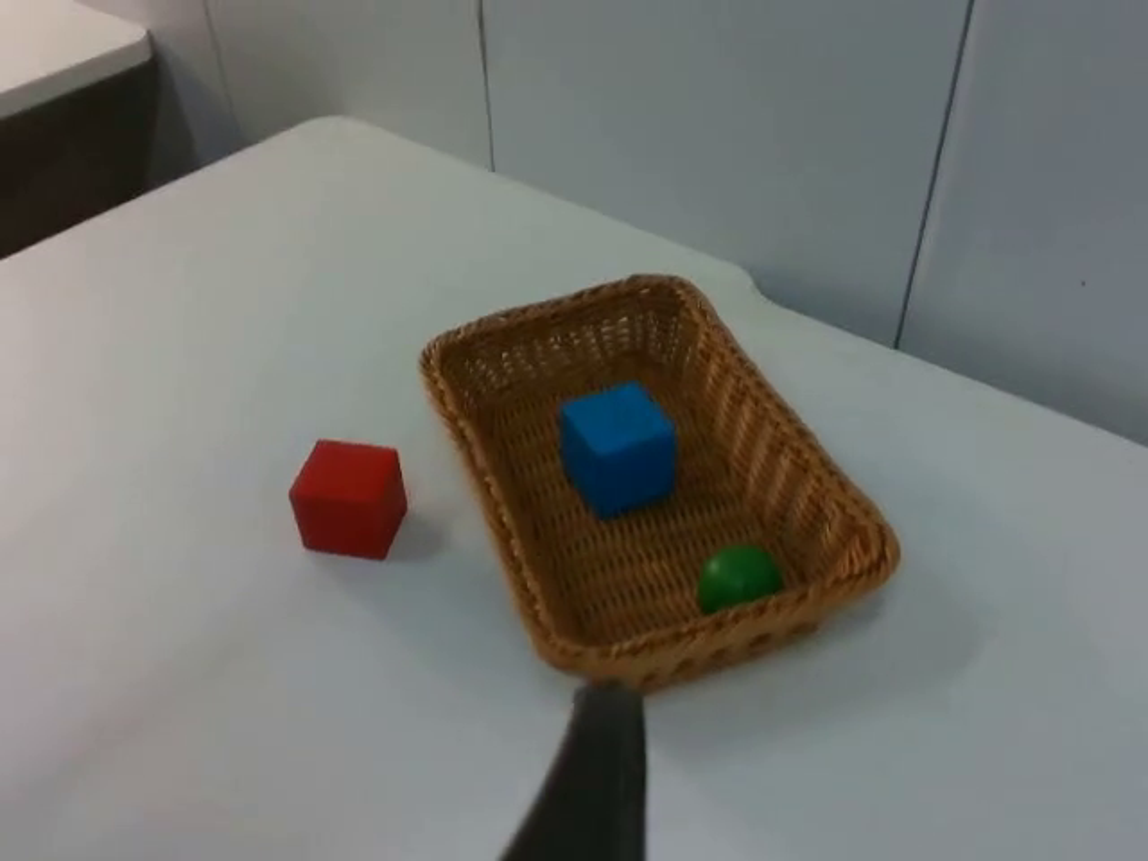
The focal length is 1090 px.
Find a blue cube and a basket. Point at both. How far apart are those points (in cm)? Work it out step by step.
Blue cube: at (619, 447), depth ≈ 59.8 cm
Basket: at (504, 521), depth ≈ 56.7 cm
Offset in the image plane ≈ 7.2 cm
Depth offset = 59.8 - 56.7 = 3.1 cm
Distance = sqrt(offset in the image plane^2 + depth offset^2) = sqrt(7.2^2 + 3.1^2) = 7.8 cm
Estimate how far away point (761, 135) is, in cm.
78.6
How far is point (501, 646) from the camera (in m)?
0.582
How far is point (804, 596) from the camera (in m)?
0.521
